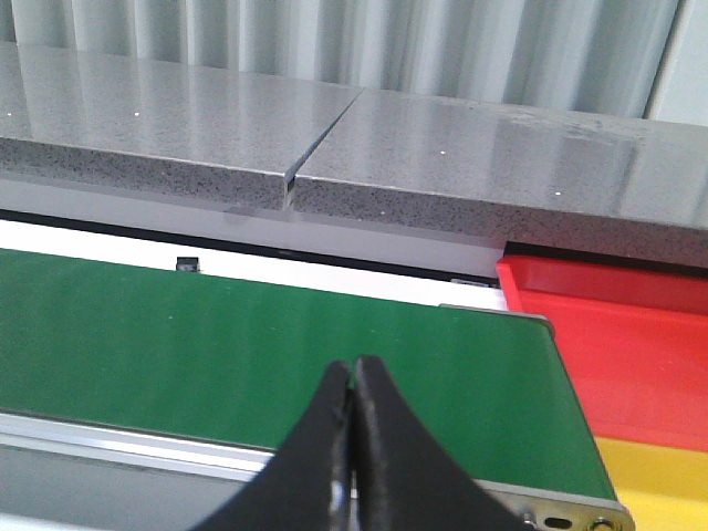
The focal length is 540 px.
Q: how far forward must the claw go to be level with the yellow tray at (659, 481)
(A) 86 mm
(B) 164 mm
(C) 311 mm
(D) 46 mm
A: B
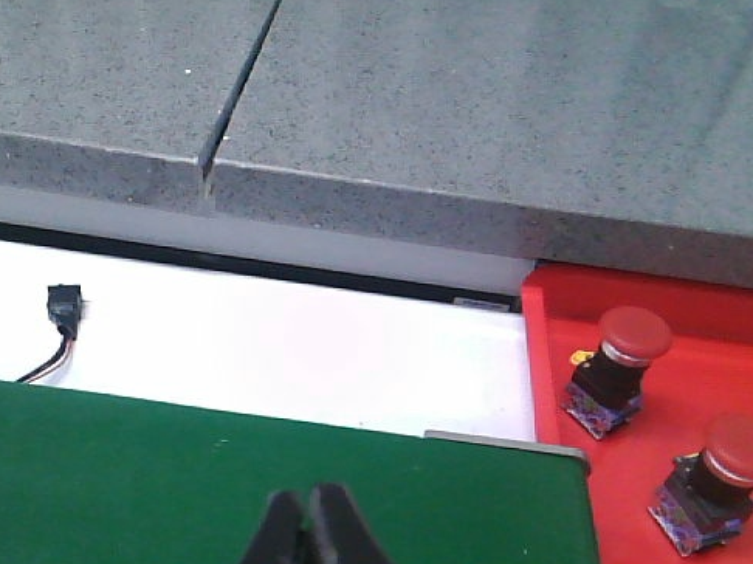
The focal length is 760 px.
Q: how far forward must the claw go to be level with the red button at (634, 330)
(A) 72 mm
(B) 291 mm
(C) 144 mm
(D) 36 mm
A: B
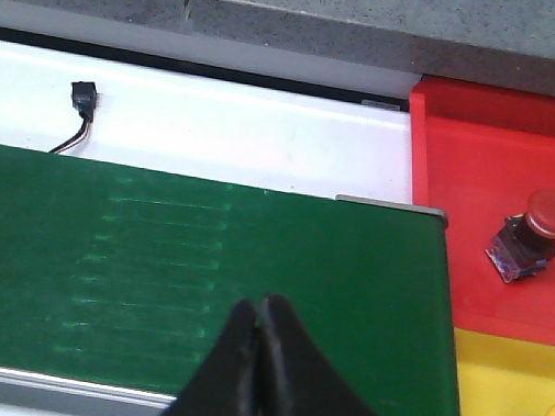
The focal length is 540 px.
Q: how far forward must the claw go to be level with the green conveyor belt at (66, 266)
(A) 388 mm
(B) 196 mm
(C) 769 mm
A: B
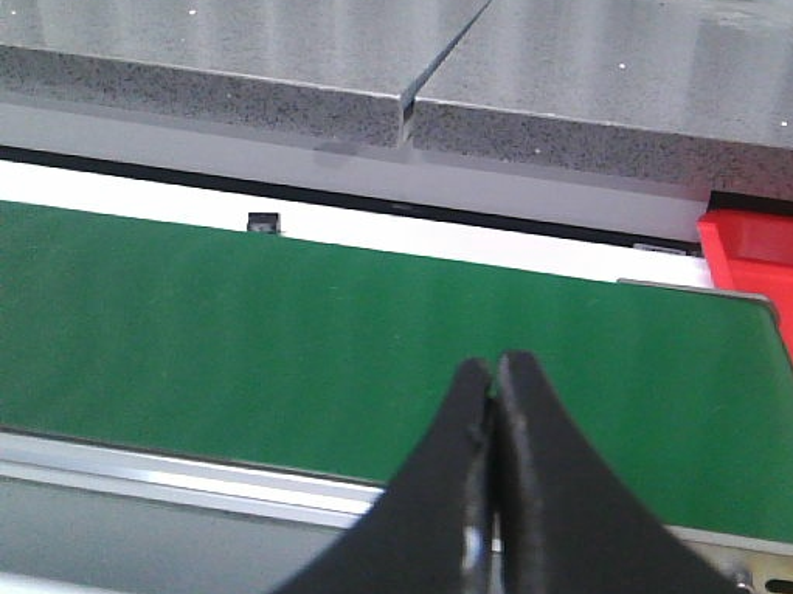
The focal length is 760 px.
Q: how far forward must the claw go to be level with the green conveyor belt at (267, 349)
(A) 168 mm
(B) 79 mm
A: A
